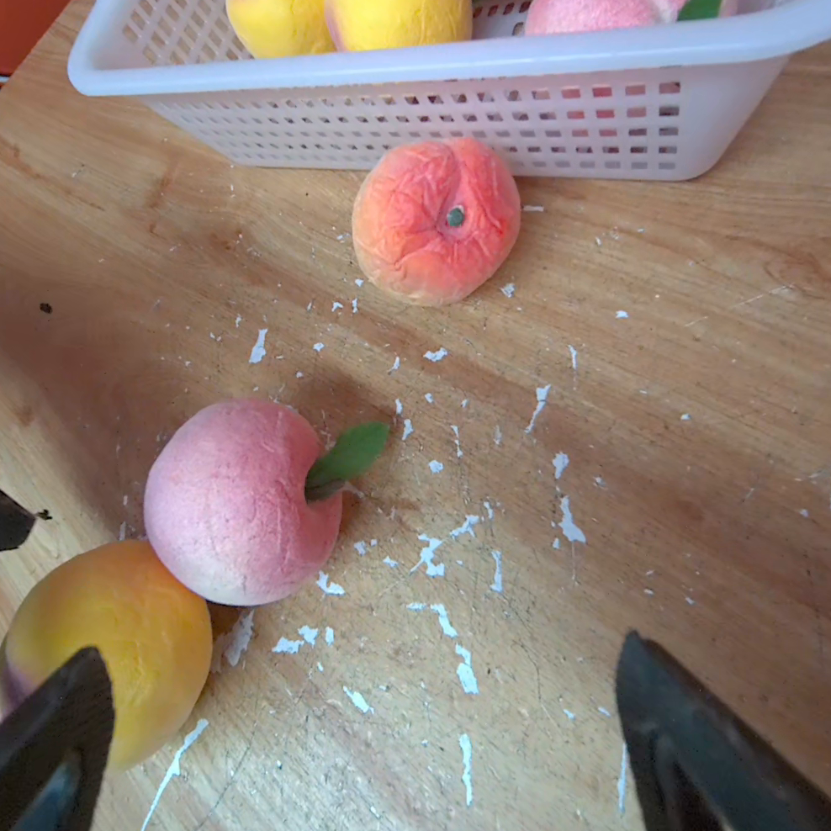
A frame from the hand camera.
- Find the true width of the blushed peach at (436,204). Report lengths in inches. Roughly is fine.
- Around 3 inches.
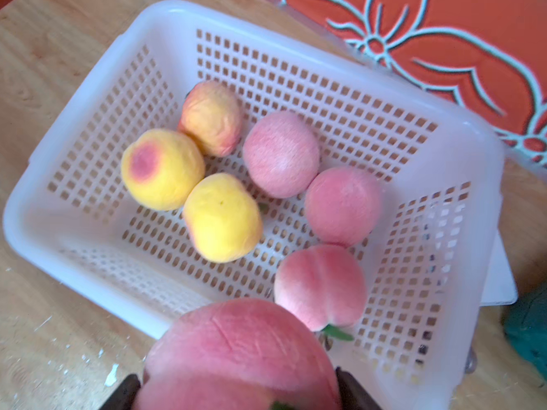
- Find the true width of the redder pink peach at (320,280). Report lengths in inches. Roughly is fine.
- Around 3 inches.
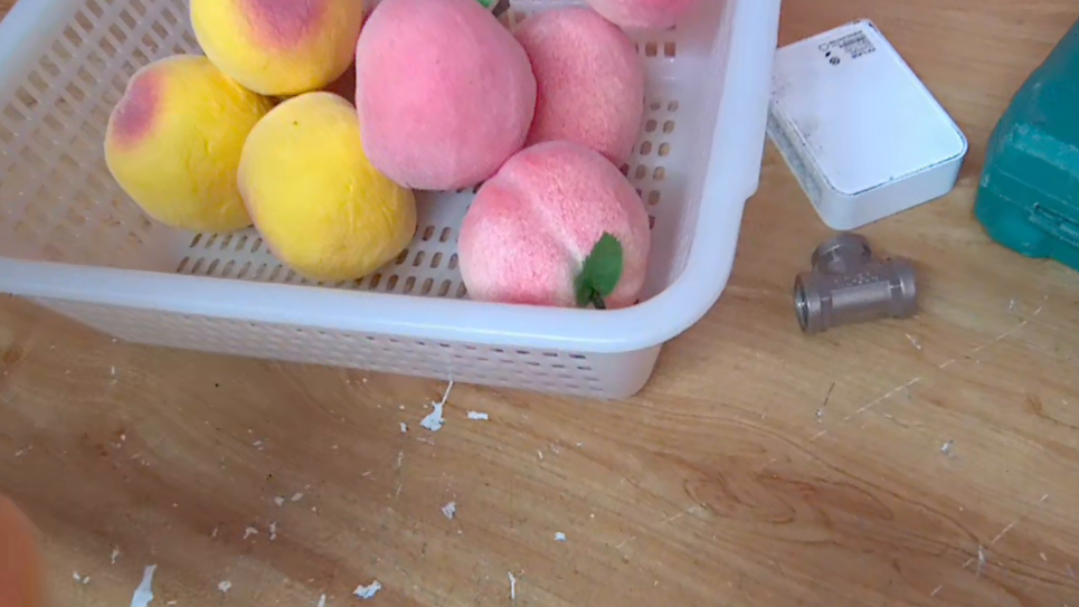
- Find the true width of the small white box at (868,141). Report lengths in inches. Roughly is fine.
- Around 3 inches.
